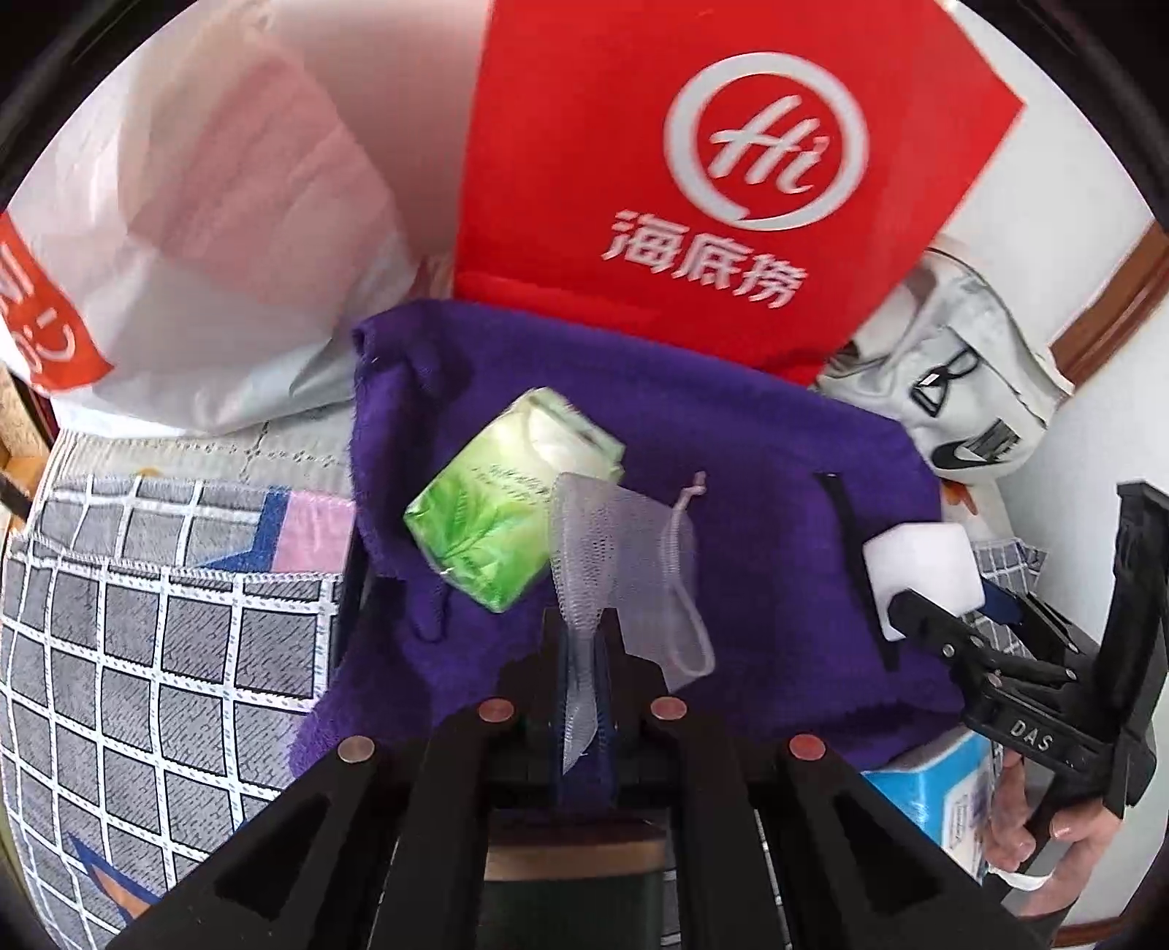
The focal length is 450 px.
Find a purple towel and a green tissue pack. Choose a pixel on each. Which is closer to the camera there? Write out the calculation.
Purple towel: pixel (440, 370), depth ~ 18.9 cm
Green tissue pack: pixel (476, 522), depth ~ 15.9 cm
Depths: 15.9 < 18.9
Answer: green tissue pack
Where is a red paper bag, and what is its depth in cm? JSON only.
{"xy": [724, 180], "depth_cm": 13.7}
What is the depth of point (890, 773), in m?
0.148
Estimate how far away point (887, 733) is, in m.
0.173
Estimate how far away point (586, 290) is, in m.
0.196
